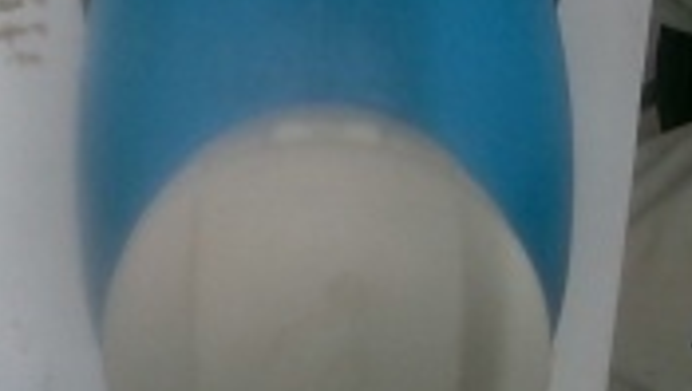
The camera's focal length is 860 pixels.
Which is closest to the camera between the spot at pixel <5, 100> and the spot at pixel <338, 258>?
A) the spot at pixel <338, 258> B) the spot at pixel <5, 100>
A
Which is closest to the camera between the spot at pixel <630, 215> and the white cap at <326, 349>?
A) the white cap at <326, 349> B) the spot at pixel <630, 215>
A
Which is closest to the camera between the spot at pixel <21, 306> and the spot at pixel <306, 353>?
A) the spot at pixel <21, 306> B) the spot at pixel <306, 353>
B
Which is closest to the camera between the spot at pixel <579, 57> and the spot at pixel <231, 21>?
A) the spot at pixel <231, 21> B) the spot at pixel <579, 57>
A
